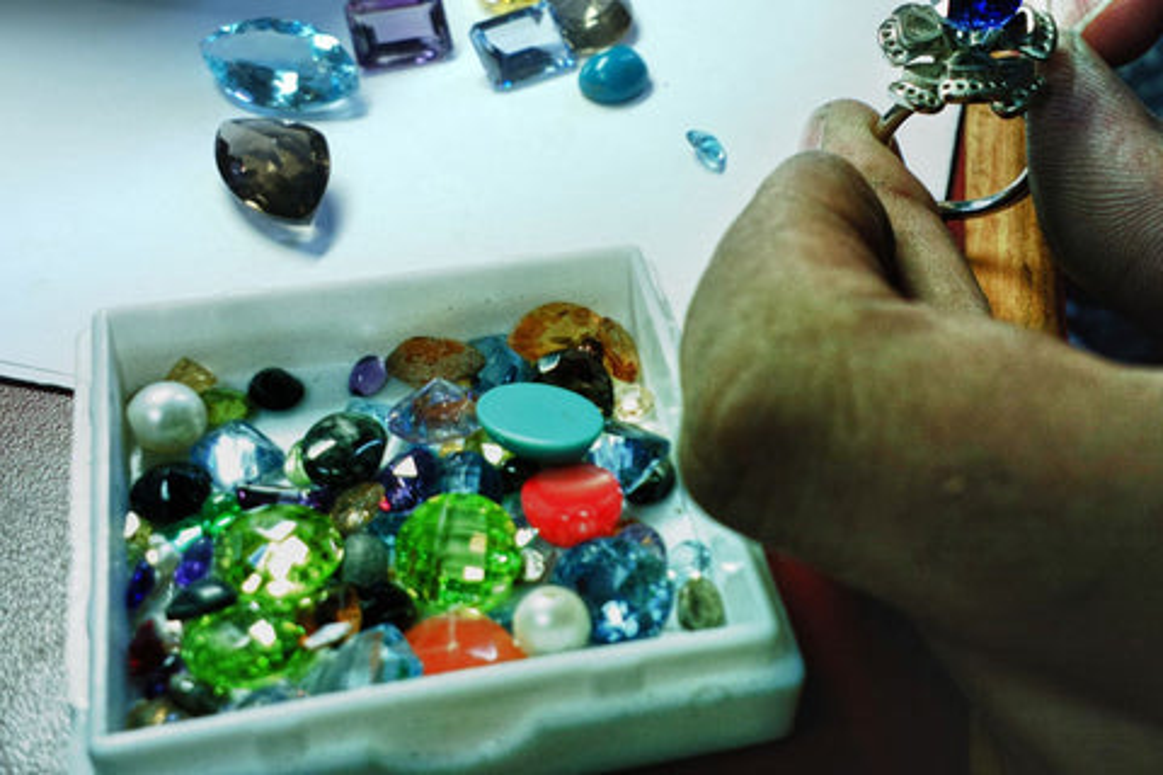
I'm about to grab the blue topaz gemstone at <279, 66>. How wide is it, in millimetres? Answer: 13
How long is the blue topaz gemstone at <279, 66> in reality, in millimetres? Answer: 23
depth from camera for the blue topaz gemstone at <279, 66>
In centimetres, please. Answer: 26.5
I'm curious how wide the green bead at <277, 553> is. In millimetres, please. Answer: 13
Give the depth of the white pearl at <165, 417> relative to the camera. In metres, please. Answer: 0.204
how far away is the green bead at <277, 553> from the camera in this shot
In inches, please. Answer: 7.4
